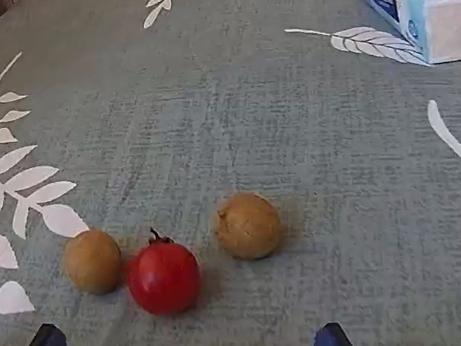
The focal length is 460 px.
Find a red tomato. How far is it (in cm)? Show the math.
Location: (164, 274)
Edges: (131, 260), (197, 295)
Size in pixels = √((197 − 131)² + (295 − 260)²) = 75 px
True size ≈ 2.9 cm
Distance from the camera = focal length × true size ÷ size in pixels = 460 × 2.9 ÷ 75 = 17.8 cm
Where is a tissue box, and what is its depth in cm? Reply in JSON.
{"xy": [452, 19], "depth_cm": 21.9}
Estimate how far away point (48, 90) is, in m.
0.339
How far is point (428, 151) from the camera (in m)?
0.200
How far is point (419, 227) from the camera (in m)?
0.175
